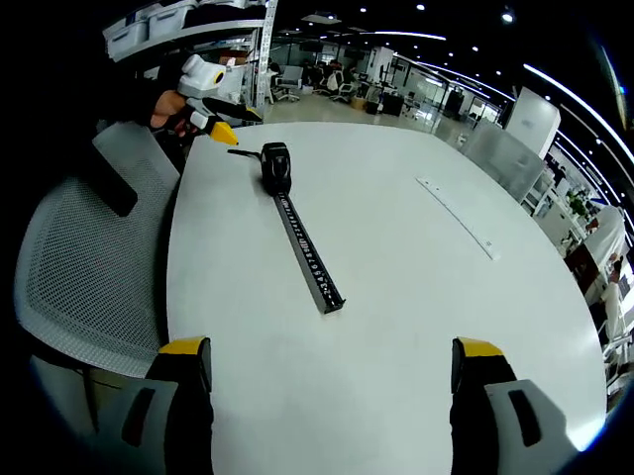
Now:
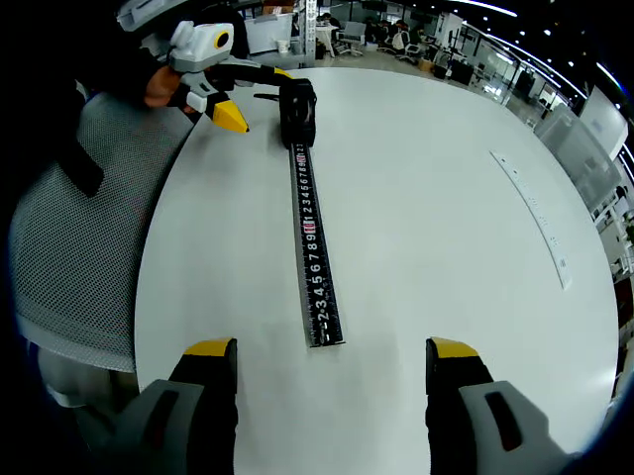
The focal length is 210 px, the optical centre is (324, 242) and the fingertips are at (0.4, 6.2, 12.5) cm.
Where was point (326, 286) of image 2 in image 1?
[324, 275]
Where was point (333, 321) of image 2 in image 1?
[333, 292]
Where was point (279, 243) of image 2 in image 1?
[281, 262]
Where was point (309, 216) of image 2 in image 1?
[301, 238]
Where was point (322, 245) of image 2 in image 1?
[314, 254]
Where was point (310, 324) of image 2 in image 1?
[321, 297]
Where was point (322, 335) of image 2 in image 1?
[329, 303]
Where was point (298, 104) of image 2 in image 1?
[281, 163]
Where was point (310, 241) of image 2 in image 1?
[307, 252]
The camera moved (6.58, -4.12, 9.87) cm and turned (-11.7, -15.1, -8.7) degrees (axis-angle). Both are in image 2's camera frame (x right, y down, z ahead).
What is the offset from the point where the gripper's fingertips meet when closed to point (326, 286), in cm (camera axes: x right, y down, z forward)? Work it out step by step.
Same point in image 1: (324, 275)
Lens distortion: small
Corrected for the turn = (324, 275) rotated by (11.7, 15.1, 8.7) degrees = (378, 236)
Shift in x = 378 − 326 = 52 px
Pixels from centre = 378 − 324 = 54 px
Depth = (focal length × move right − pixels from centre × move ahead) ÷ shift = (210 × 6.58 − 54 × 9.87) ÷ 52 = (1381.8 − 532.98) ÷ 52 = 848.82 ÷ 52 = 16.3 cm
Right of the camera = (x − centre x) × depth ÷ focal length = (326 − 324) × 16.3 ÷ 210 = 0.2 cm
Down from the camera = (y − centre y) × depth ÷ focal length = (286 − 242) × 16.3 ÷ 210 = 3.4 cm
Offset = (right, down, depth) − fingertips = (0.2, 3.4, 16.3) − (0.4, 6.2, 12.5) = (-0.2, -2.8, 3.8) cm
Between the fingers? no
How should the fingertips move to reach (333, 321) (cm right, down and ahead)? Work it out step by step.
Same point in image 1: (333, 292)
Lens distortion: small
Corrected for the turn = (333, 292) rotated by (11.7, 15.1, 8.7) degrees = (385, 254)
Shift in y = 254 − 321 = -67 px
Pixels from centre = 254 − 242 = 12 px
Depth = (focal length × move down − pixels from centre × move ahead) ÷ shift = (210 × (-4.12) − 12 × 9.87) ÷ (-67) = (-865.2 − 118.44) ÷ (-67) = -983.64 ÷ (-67) = 14.7 cm
Right of the camera ≈ 0.6 cm
Down from the camera ≈ 5.8 cm
Offset = (right, down, depth) − fingertips = (0.6, 5.8, 14.7) − (0.4, 6.2, 12.5) = (0.2, -0.4, 2.2) cm
Between the fingers? no
